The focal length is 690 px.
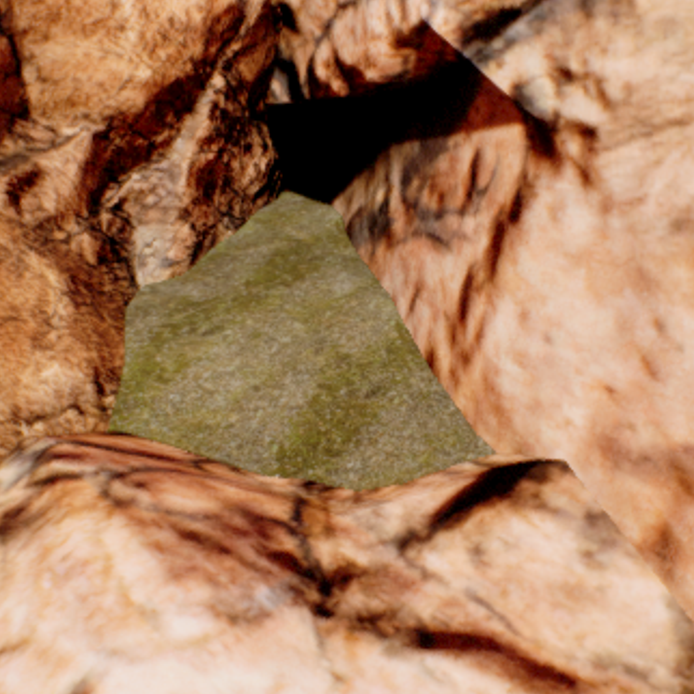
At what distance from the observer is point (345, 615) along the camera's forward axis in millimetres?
7200

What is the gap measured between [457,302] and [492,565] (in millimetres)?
4117

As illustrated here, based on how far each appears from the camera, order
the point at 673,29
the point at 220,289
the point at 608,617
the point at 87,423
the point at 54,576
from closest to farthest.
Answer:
the point at 54,576
the point at 608,617
the point at 673,29
the point at 87,423
the point at 220,289

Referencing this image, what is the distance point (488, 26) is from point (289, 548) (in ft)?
23.9

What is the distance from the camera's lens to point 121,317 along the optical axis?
472 inches

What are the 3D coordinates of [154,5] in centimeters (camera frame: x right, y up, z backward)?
(-285, 508, -1019)

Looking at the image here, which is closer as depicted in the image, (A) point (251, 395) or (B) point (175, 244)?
(A) point (251, 395)

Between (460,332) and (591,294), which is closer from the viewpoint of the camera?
(591,294)

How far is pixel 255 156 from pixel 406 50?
481 cm

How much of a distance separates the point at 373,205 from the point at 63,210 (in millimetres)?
5694

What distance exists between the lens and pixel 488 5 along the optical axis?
9299mm

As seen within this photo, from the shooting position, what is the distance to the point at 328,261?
13.7 m

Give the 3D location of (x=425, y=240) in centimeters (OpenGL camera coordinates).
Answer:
(134, 181, -1147)

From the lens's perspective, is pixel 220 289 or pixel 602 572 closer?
pixel 602 572

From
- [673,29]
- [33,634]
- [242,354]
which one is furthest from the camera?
[242,354]

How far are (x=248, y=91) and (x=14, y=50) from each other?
462cm

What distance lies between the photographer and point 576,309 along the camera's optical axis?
840cm

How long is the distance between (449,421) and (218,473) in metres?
3.32

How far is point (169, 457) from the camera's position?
9.25 m

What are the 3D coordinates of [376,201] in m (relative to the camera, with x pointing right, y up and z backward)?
(0.59, 2.89, -13.51)

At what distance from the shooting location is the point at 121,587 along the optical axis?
21.7 ft

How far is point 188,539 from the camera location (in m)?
7.38

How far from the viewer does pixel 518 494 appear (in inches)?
324
